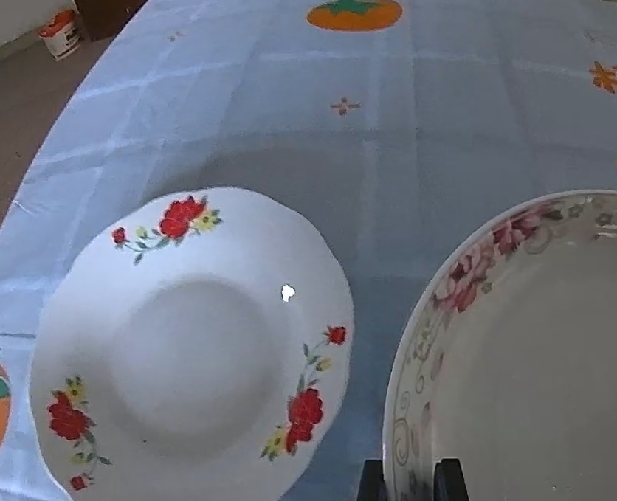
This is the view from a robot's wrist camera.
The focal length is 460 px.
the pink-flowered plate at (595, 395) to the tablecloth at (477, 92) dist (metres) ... 0.26
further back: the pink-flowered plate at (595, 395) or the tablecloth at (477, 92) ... tablecloth
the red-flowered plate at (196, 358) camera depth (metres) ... 0.23
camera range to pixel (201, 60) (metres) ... 0.40
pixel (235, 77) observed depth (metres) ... 0.37
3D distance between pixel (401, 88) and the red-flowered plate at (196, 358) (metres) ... 0.24
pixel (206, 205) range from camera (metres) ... 0.25
